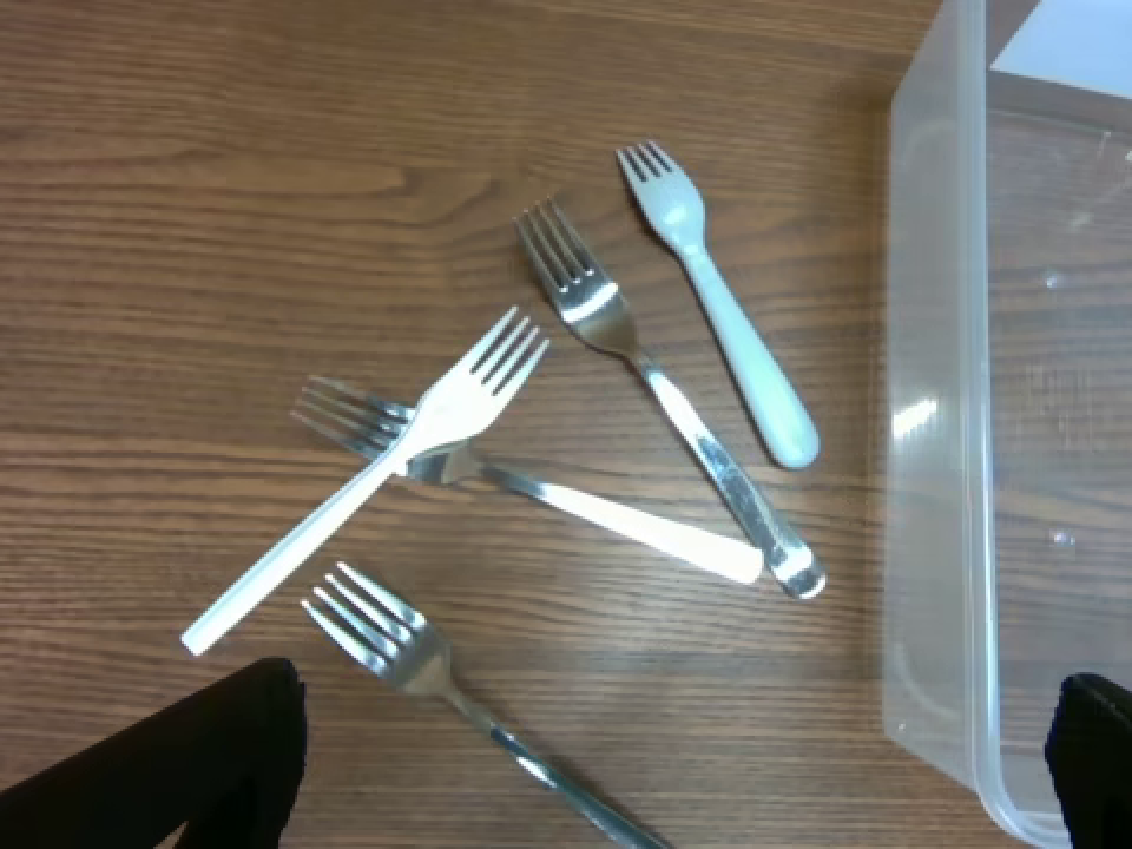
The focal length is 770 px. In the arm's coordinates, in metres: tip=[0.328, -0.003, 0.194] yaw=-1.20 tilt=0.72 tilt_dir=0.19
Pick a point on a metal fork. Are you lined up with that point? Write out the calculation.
Metal fork: at (581, 291)
Where the gripper would land if lowered straight down: (596, 644)
Offset right in the image ≈ -0.011 m
Offset up in the image ≈ 0.140 m
Image right, in the arm's axes = (cos(yaw), sin(yaw)) = (cos(-1.20), sin(-1.20)) = (0.362, -0.932)
Image up, in the arm's axes = (-sin(yaw), cos(yaw)) = (0.932, 0.362)
Move = offset right * image right + offset up * image up = -0.011 * (0.362, -0.932) + 0.140 * (0.932, 0.362) = (0.126, 0.061) m
Target = tip + move = (0.328, -0.003) + (0.126, 0.061) = (0.454, 0.058) m
Length of the move = sqrt(0.126^2 + 0.061^2) = 0.140 m
Lined up (within 0.02 m)? 0.140 >= 0.02, so no
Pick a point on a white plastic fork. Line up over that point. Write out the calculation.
White plastic fork: at (666, 192)
Where the gripper would land if lowered straight down: (596, 644)
Offset right in the image ≈ 0.023 m
Offset up in the image ≈ 0.186 m
Image right, in the arm's axes = (cos(yaw), sin(yaw)) = (cos(-1.20), sin(-1.20)) = (0.362, -0.932)
Image up, in the arm's axes = (-sin(yaw), cos(yaw)) = (0.932, 0.362)
Move = offset right * image right + offset up * image up = 0.023 * (0.362, -0.932) + 0.186 * (0.932, 0.362) = (0.182, 0.046) m
Target = tip + move = (0.328, -0.003) + (0.182, 0.046) = (0.510, 0.043) m
Length of the move = sqrt(0.182^2 + 0.046^2) = 0.188 m
Lined up before the move (within 0.02 m)? 0.188 >= 0.02, so no
